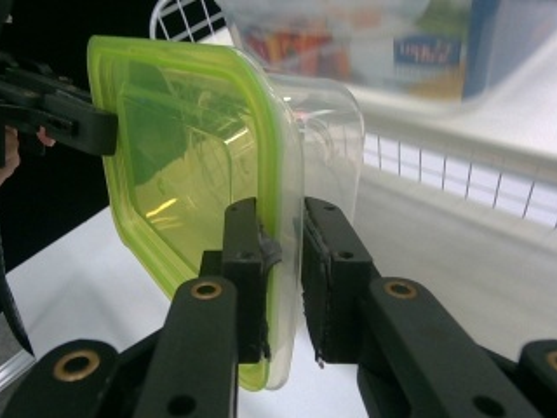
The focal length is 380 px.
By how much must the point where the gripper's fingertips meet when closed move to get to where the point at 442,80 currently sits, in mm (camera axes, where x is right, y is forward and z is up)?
(77, 70, 66)

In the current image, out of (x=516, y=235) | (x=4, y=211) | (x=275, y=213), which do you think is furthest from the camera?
(x=4, y=211)

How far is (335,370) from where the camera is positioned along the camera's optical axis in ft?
1.04

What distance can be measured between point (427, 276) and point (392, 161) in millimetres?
159

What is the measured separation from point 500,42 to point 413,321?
0.528 ft

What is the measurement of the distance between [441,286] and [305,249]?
0.917 feet

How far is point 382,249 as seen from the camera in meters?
0.38

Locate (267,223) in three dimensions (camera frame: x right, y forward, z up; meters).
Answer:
(-0.003, 0.095, -0.004)

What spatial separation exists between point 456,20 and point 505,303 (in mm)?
239

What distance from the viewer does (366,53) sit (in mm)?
198

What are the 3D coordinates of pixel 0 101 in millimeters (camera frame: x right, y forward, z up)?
(-142, 181, 55)

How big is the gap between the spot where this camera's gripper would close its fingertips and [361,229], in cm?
30.0

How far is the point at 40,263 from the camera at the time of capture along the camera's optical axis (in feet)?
1.63

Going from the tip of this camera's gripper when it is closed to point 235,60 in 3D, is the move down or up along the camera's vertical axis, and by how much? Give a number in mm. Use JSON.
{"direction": "up", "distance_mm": 44}

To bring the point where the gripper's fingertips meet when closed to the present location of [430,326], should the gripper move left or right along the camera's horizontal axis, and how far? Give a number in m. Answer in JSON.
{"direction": "right", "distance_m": 0.024}

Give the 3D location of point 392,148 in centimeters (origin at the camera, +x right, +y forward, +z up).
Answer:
(13.4, 46.0, 7.1)

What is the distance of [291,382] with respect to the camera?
1.036ft

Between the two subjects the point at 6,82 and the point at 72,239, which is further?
the point at 72,239

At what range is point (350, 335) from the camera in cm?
7.8

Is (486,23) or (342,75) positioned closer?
(486,23)

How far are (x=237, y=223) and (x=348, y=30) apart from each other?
14.8 centimetres

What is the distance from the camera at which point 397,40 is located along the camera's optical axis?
18.1 cm

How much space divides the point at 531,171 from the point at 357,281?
0.13 m

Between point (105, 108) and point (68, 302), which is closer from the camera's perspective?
point (105, 108)

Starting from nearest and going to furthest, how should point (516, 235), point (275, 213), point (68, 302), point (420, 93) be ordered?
point (275, 213), point (420, 93), point (516, 235), point (68, 302)

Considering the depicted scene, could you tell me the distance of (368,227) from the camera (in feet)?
1.31

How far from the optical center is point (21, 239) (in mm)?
1094
